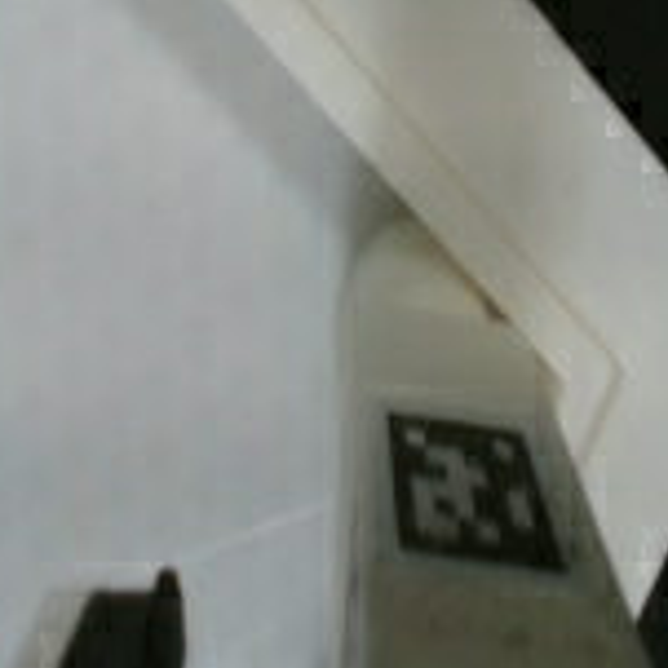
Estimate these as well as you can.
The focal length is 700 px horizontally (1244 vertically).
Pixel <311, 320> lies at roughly 5.9 inches from the camera.
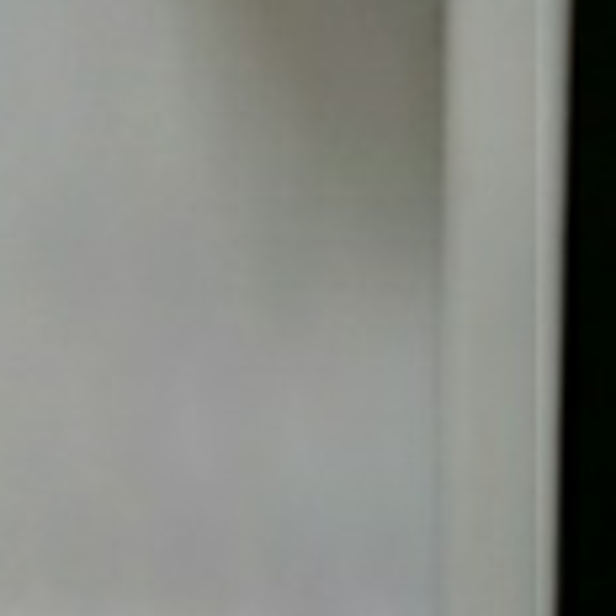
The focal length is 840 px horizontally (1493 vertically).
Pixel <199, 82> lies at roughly 2.8 inches from the camera.
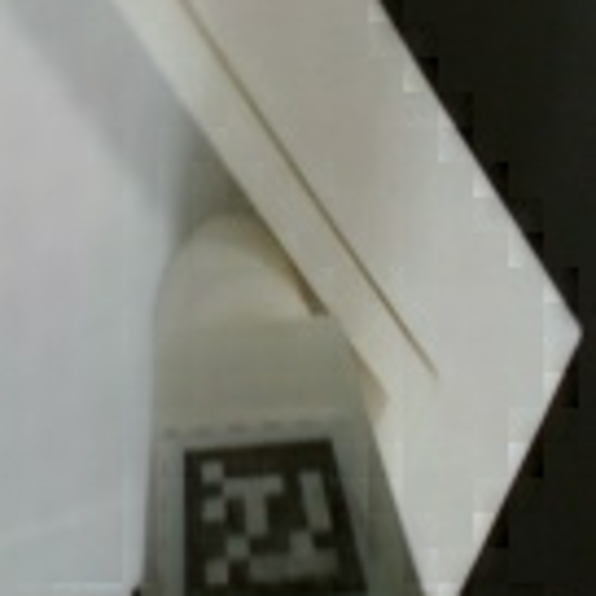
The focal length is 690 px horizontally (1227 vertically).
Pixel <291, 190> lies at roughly 4.8 inches from the camera.
